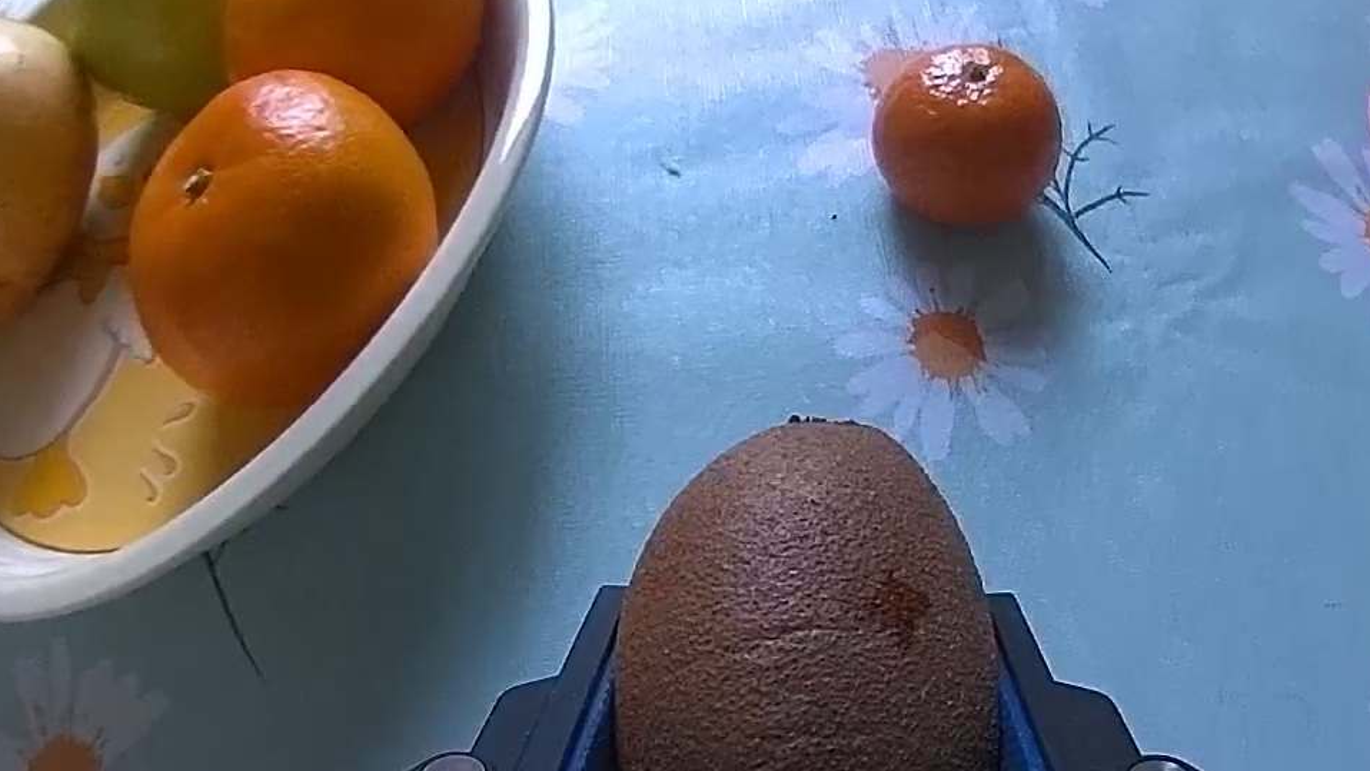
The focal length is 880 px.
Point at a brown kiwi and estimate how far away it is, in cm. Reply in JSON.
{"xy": [802, 632], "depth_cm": 9.2}
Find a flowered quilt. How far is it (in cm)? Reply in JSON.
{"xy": [1247, 406], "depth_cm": 16.3}
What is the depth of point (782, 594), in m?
0.095
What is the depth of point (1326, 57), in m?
0.218
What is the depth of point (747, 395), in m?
0.159
